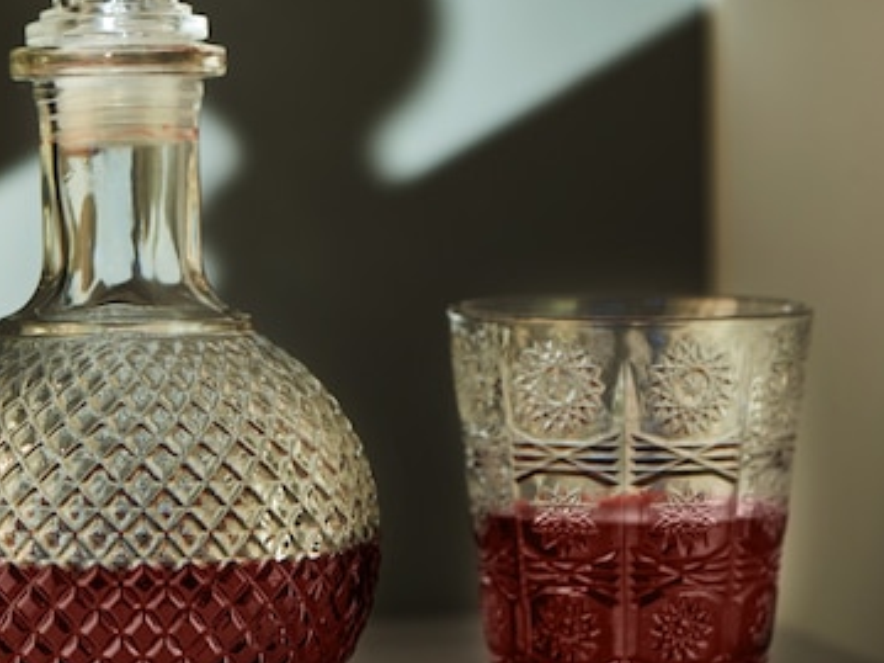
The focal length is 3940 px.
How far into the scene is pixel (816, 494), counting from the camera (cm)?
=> 105.9 cm
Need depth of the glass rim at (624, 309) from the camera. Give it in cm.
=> 95.4 cm
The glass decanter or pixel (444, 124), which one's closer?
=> the glass decanter
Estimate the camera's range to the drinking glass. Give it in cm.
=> 87.9 cm
